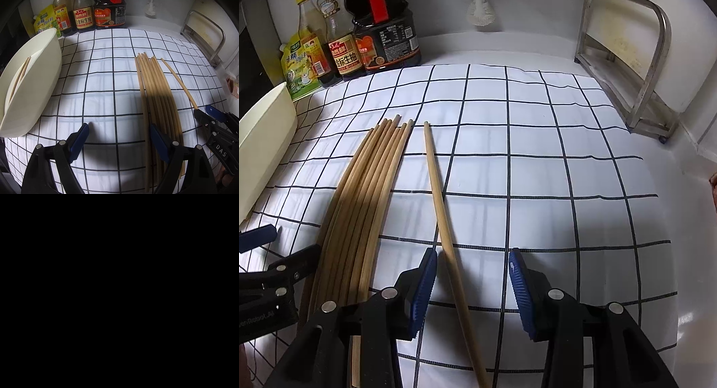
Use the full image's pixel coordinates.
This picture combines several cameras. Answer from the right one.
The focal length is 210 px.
Tell me the distance from the viewpoint to the spot at pixel column 433, row 83. Round it.
=> It's about 9 inches away.
For my depth test, please say which of the spot at pixel column 488, row 212 and the spot at pixel column 556, row 278 is the farther object.
=> That would be the spot at pixel column 488, row 212.
Compute the depth of the spot at pixel column 590, row 230 in camera coordinates. Round it.
=> The depth is 5 inches.
Would you say the spot at pixel column 415, row 101 lies more than 20 inches from where the camera is? Answer yes or no.
=> No
Judging from the image, how far is the spot at pixel column 637, row 249 from the spot at pixel column 488, row 212? Round it.
=> I'd say 4 inches.
what is distance of the spot at pixel column 417, row 242 to the camera
Round it.
=> 5 inches or so.
Find the distance between the spot at pixel column 415, row 101 and the spot at pixel column 556, row 278. Round it.
=> ~9 inches
